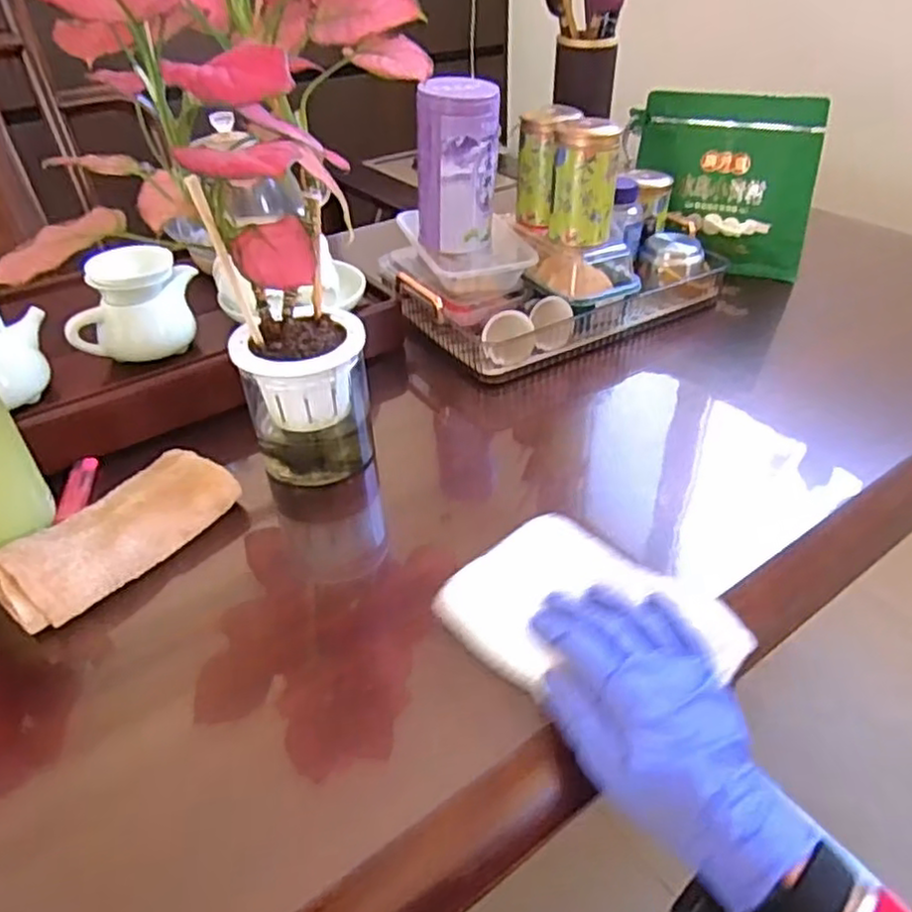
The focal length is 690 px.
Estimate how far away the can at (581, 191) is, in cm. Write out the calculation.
Edge pixels: (590, 117), (579, 249)
Actual span ≈ 13.7 cm
Apparent span = √((590 - 579)² + (249 - 117)²) = 132 px
Distance = focal length · actual span / apparent span = 690 · 13.7 / 132 = 71.6 cm
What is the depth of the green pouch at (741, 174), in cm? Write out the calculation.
Edge pixels: (629, 129), (825, 129)
Actual span ≈ 25.5 cm
Apparent span = 825 - 629 = 196 px
Distance = focal length · actual span / apparent span = 690 · 25.5 / 196 = 89.8 cm
